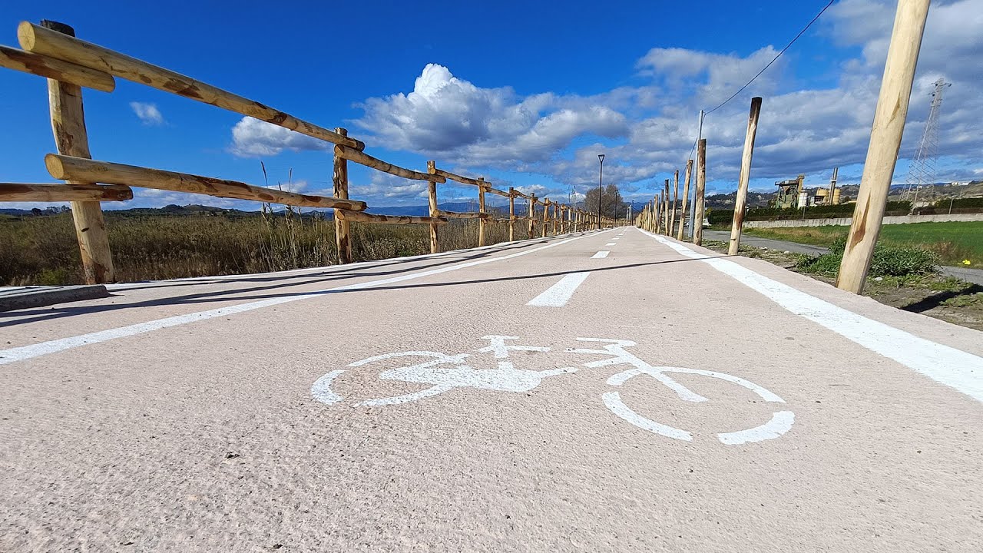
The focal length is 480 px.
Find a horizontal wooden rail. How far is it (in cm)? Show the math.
Position in the image: (161, 81)
Opposite edges: (17, 31), (362, 146)
Span in pixels = √((362 − 17)² + (146 − 31)²) = 364 px
True span ≈ 158.1 cm
Depth = focal length × true span / span in pixels = 480 × 158.1 / 364 = 208.5 cm
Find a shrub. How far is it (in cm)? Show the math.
Position in the image: (877, 263)
Opposite edges: (796, 263), (936, 261)
Span in pixels = √((936 − 796)² + (263 − 261)²) = 140 px
True span ≈ 87.5 cm
Depth = focal length × true span / span in pixels = 480 × 87.5 / 140 = 300.0 cm
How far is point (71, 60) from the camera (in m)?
1.940
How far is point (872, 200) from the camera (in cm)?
213.2
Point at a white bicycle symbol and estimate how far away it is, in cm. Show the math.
Position in the image: (527, 382)
Opposite edges: (315, 382), (794, 417)
Span in pixels = √((794 − 315)² + (417 − 382)²) = 480 px
True span ≈ 112.4 cm
Depth = focal length × true span / span in pixels = 480 × 112.4 / 480 = 112.4 cm
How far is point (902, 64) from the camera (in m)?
2.045
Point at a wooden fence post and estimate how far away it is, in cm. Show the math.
Position in the image: (79, 149)
Opposite edges: (49, 21), (100, 283)
Span in pixels = √((100 − 49)² + (283 − 21)²) = 267 px
True span ≈ 116.7 cm
Depth = focal length × true span / span in pixels = 480 × 116.7 / 267 = 209.8 cm
